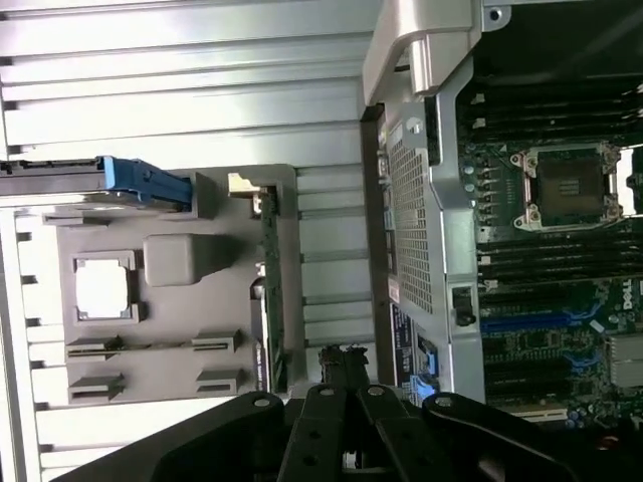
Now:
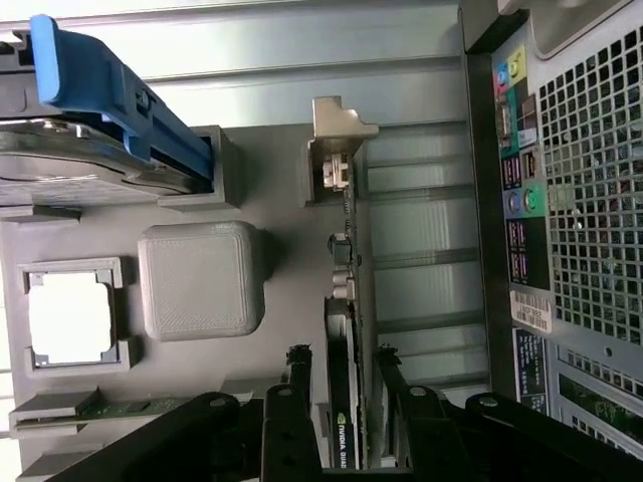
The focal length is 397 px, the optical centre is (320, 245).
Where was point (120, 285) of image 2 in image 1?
[133, 268]
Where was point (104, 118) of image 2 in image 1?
[129, 190]
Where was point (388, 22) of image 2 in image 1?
[313, 97]
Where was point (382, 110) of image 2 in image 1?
[308, 156]
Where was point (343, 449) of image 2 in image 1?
[259, 364]
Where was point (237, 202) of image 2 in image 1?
[210, 215]
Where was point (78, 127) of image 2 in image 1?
[118, 192]
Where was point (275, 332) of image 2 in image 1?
[234, 302]
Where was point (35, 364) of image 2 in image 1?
[79, 317]
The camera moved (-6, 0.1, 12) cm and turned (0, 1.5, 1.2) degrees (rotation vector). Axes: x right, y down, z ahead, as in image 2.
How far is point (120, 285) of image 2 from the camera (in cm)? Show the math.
Same point in image 1: (133, 268)
Lens distortion: small
Without the rotation = (133, 268) rotated by (0, -1.5, -1.2) degrees = (121, 272)
Shift in y = 272 - 285 = -13 px
Pixels from centre = 272 - 245 = 27 px
Depth = (focal length × move down - pixels from centre × move ahead) / shift = (397 × 0.1 - 27 × 12) / (-13) = (39.7 - 324) / (-13) = -284.3 / (-13) = 21.9 cm
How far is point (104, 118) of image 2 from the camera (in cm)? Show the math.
Same point in image 1: (129, 190)
Lens distortion: small
Without the rotation = (129, 190) rotated by (0, -1.5, -1.2) degrees = (115, 193)
Shift in y = 193 - 118 = 75 px
Pixels from centre = 193 - 245 = -52 px
Depth = (focal length × move down - pixels from centre × move ahead) / shift = (397 × 0.1 - (-52) × 12) / 75 = (39.7 - (-624)) / 75 = 663.7 / 75 = 8.8 cm
